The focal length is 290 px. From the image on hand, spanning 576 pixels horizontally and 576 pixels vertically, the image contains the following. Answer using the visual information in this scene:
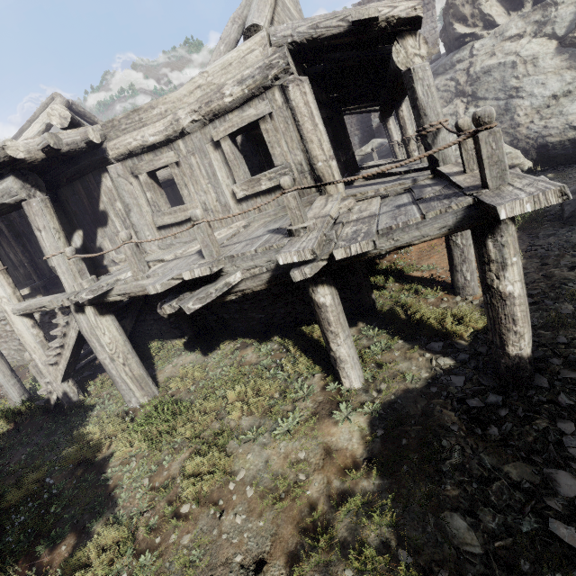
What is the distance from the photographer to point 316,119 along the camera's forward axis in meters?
5.28

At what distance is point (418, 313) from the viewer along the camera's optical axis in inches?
225

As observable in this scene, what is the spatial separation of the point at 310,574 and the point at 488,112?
15.9 ft

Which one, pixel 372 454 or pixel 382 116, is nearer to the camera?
pixel 372 454

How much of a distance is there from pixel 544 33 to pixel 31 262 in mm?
19482

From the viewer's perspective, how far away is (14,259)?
9305 millimetres

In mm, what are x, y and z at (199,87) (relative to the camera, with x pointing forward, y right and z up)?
(5680, -1748, 3949)

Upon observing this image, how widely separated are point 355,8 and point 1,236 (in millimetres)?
11358

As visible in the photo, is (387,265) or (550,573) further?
(387,265)

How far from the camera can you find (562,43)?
397 inches

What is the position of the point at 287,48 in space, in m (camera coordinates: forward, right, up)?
(5.05, -0.01, 4.21)

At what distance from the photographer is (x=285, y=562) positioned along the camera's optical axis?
2951 mm

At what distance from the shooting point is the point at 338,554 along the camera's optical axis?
273 cm

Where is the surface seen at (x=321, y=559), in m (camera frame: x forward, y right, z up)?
(2.82, 0.33, -2.66)

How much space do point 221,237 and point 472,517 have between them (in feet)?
18.0

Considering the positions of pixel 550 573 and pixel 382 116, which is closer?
pixel 550 573

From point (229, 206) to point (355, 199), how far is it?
276 centimetres

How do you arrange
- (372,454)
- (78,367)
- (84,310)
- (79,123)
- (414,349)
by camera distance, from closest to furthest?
(372,454), (414,349), (84,310), (79,123), (78,367)

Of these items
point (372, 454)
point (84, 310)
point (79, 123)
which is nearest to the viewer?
point (372, 454)

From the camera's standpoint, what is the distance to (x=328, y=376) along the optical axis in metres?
5.14

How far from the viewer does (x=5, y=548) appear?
4.14 metres

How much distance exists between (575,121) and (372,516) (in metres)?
13.6

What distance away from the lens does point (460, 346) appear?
4648 millimetres
